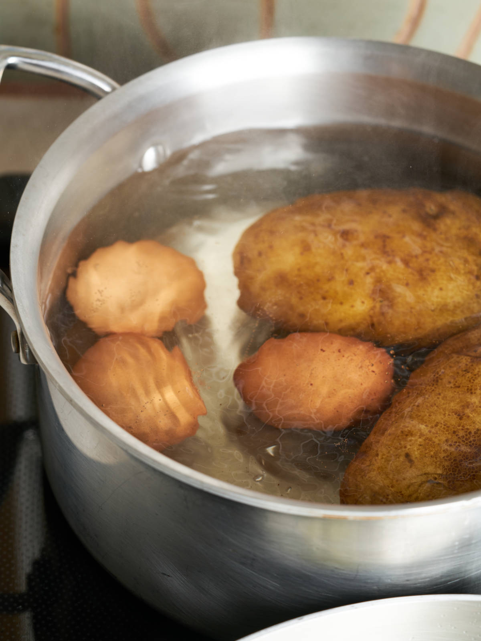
Operator: Estimate how far from the lens the brown egg located at (315, 381) is. Give it in m. Format: JSON
Robot: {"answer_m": 0.330}
Operator: How far is the brown egg located at (315, 381) to the surface at (155, 253) (m)? Format: JSON
Robot: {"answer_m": 0.087}
Operator: How far into the scene is the surface at (155, 253), counting from the camera (m)? Format: JSON
Robot: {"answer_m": 0.370}
Operator: If I'm looking through this camera, how far away is the surface at (315, 414) (m)? Format: JSON
Robot: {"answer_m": 0.328}
Operator: Estimate how far from the lens the surface at (300, 321) is. Give it in m. Format: JSON
Robot: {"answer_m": 0.361}
Operator: Kindly provide the distance between the surface at (300, 321) and the surface at (325, 343). Give it in m. Format: JSON
Robot: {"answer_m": 0.021}
Operator: please estimate depth for the surface at (325, 343)
Give it in m. Format: JSON
Robot: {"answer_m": 0.344}
